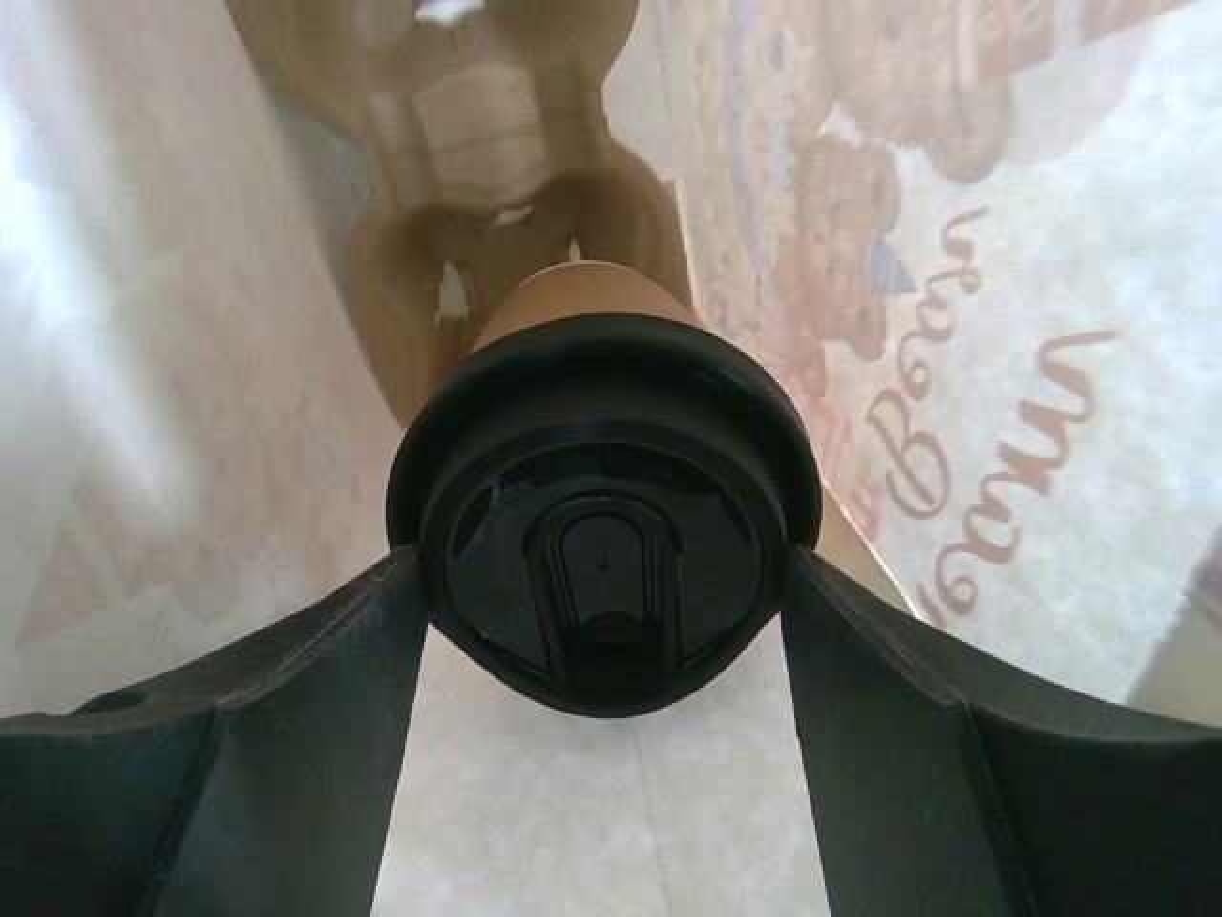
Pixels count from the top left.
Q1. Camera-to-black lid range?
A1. 13.2 centimeters

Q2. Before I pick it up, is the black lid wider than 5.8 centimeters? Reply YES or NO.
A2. YES

